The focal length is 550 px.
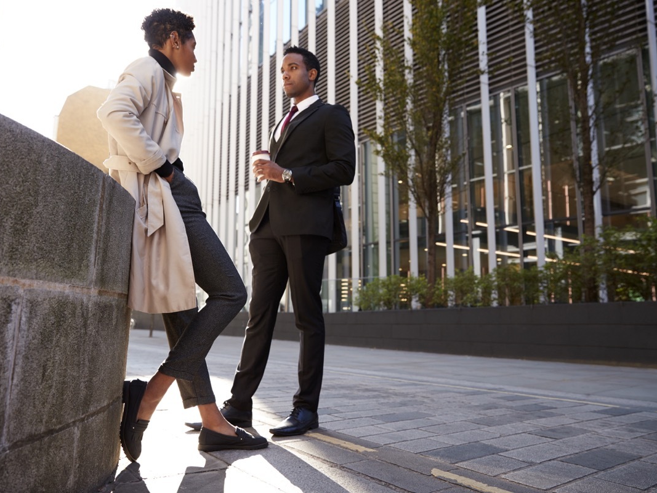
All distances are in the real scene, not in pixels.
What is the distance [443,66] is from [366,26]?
6.50 m

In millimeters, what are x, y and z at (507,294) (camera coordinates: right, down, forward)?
(3197, 852, 9982)

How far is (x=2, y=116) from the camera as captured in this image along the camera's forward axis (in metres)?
1.23

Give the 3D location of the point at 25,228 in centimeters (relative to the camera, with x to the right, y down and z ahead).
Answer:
(-74, -4, 133)

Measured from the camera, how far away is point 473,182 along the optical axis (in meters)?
14.7

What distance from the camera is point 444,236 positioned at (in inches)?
592

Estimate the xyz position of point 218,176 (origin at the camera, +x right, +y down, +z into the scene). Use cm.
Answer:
(-602, -381, 3009)

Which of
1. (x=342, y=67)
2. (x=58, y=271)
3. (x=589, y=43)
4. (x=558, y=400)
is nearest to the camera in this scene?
(x=58, y=271)

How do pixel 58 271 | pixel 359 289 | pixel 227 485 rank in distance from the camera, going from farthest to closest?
pixel 359 289 → pixel 227 485 → pixel 58 271

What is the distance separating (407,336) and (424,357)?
1.96 metres

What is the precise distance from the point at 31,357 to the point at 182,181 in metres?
1.19

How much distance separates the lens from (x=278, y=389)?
4686 millimetres

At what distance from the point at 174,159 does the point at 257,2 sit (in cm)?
2735

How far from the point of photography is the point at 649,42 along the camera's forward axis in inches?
459

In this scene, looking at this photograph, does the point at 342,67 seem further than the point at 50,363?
Yes

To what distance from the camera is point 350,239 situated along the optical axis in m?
18.2

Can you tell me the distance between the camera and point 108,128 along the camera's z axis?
2195 mm

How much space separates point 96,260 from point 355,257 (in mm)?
16228

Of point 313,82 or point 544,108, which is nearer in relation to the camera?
point 313,82

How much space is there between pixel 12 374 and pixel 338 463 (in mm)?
1371

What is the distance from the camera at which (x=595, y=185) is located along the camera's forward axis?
1185cm

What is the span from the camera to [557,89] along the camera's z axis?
43.5 ft

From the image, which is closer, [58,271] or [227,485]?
[58,271]
